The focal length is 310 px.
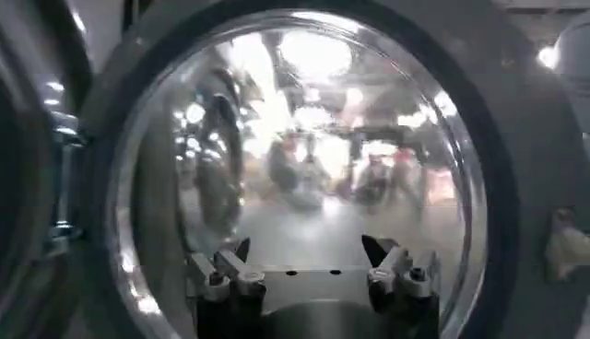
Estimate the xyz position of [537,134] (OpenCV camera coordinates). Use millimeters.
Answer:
(158, -26, 197)

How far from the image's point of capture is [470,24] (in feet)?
0.67

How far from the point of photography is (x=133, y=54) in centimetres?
26.2

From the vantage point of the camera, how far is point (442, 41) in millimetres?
210

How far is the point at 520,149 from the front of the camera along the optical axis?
20.0cm

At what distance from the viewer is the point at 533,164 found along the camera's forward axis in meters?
0.20

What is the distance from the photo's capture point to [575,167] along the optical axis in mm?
191

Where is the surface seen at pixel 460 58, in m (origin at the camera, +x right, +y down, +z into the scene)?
(0.113, -0.079, 0.208)

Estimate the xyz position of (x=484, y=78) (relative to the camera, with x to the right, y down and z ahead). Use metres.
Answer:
(0.128, -0.064, 0.205)

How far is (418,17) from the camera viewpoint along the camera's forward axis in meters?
0.21

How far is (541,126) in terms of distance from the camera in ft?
0.65

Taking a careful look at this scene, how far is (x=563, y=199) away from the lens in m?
0.19
